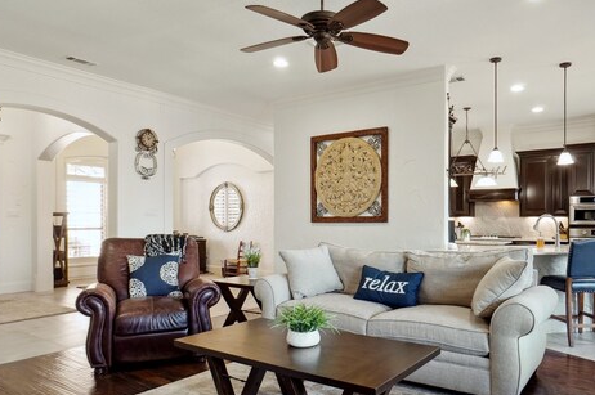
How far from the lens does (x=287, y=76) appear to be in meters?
5.44

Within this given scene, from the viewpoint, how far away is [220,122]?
7.30m

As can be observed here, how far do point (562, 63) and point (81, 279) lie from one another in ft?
29.4

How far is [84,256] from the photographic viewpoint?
943 cm

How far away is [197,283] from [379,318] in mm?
1752

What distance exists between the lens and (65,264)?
840 centimetres

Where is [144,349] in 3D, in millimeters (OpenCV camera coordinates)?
(-1236, 1244, 3700)

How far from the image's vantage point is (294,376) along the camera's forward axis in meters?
2.17

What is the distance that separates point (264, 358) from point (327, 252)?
6.87 ft

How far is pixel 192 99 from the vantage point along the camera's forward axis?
6741 mm

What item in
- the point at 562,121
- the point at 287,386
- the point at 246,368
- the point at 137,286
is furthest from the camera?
the point at 562,121

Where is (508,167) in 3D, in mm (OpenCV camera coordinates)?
(3609, -507, 7438)

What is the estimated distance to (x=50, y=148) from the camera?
7.85m

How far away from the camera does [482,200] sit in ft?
25.4

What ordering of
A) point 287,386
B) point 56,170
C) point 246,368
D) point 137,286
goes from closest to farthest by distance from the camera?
point 287,386 → point 246,368 → point 137,286 → point 56,170

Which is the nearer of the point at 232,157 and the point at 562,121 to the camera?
the point at 562,121

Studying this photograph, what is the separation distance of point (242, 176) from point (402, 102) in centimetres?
535

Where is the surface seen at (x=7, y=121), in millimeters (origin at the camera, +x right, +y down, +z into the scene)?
(-4719, -1222, 7824)

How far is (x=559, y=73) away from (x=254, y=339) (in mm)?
4591

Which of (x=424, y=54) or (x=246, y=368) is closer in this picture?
(x=246, y=368)

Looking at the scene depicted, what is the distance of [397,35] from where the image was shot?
4.13 m

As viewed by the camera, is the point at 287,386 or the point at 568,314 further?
the point at 568,314

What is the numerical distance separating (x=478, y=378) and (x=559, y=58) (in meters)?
3.53
